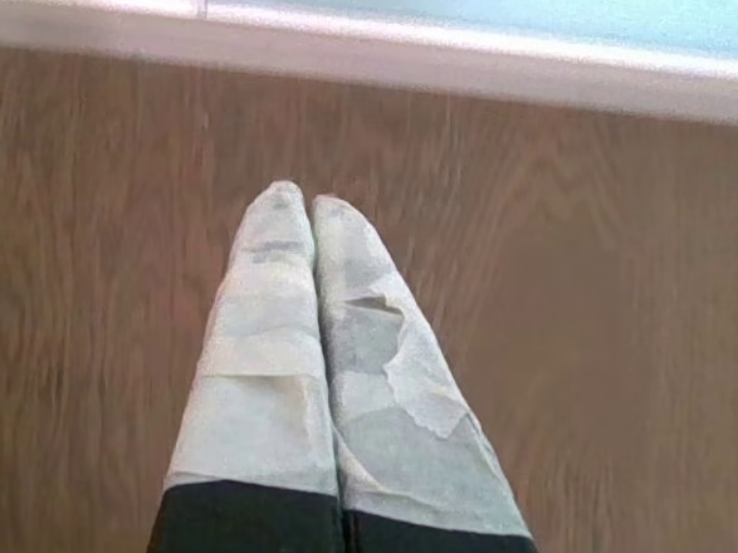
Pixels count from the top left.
Estimate the real-world distance between the spot at (274,55) and the spot at (679,537). Answer: 0.505 m
I'd like the distance from the camera to the spot at (625,233). Answer: 0.731 m
What depth does the camera see the spot at (514,363) at? Answer: 0.692 m
What's the camera depth reading for the spot at (121,145)? Answer: 0.635 m
The spot at (125,365) and the spot at (121,145): distance? Answer: 0.179 m
Give me the depth of the spot at (679,537). Answer: 0.696 m
In the actual world, the spot at (683,373) is how far from the spot at (625,233)? Answer: 0.125 m
